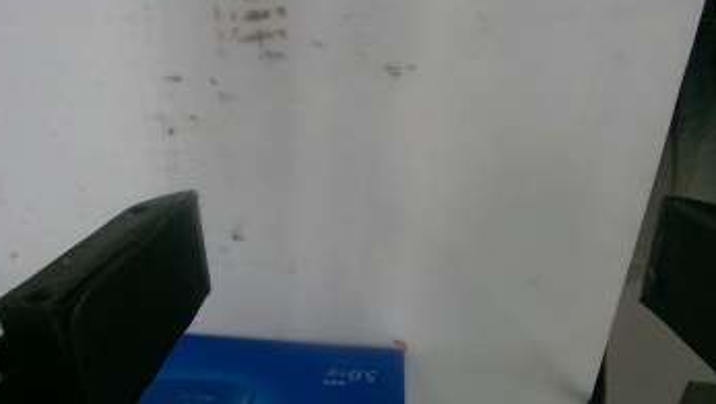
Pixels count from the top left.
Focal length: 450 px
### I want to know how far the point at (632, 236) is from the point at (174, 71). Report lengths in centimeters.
29.6 cm.

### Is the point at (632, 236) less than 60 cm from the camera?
Yes.

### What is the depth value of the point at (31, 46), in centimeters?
26.0 cm.

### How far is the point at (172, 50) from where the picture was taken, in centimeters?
25.5 cm.

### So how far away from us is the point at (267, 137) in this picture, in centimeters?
26.9 cm.

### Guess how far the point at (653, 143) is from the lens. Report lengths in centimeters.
25.3 cm.

